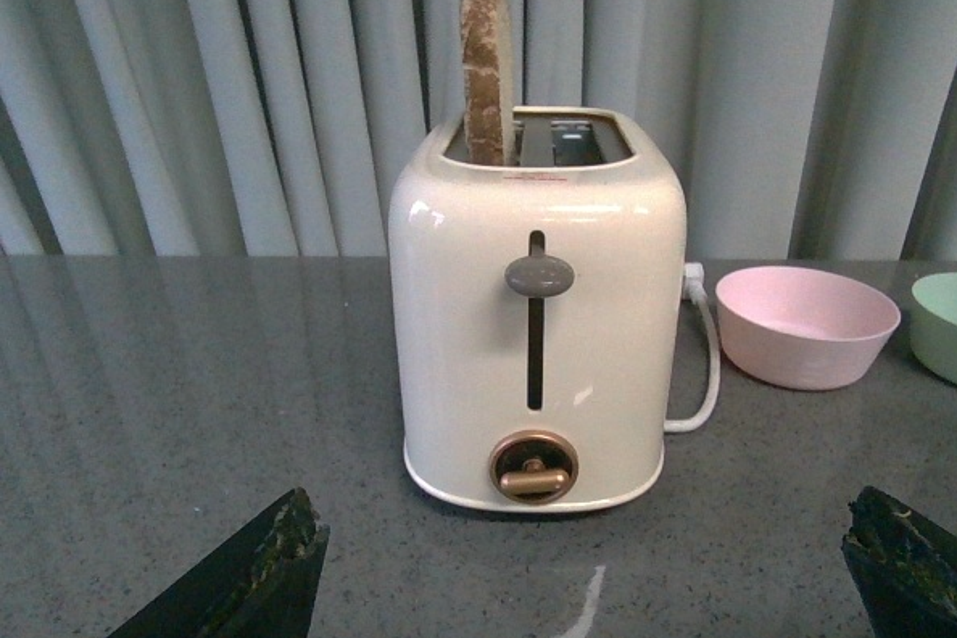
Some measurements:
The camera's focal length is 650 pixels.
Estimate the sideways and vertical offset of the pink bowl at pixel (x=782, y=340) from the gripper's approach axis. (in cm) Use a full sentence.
Move the gripper 16 cm to the right and 12 cm down.

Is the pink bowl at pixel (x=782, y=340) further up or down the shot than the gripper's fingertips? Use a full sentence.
In the shot, the pink bowl at pixel (x=782, y=340) appears further up.

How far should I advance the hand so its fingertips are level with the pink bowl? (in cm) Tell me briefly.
Roughly 27 cm ahead of the tips.

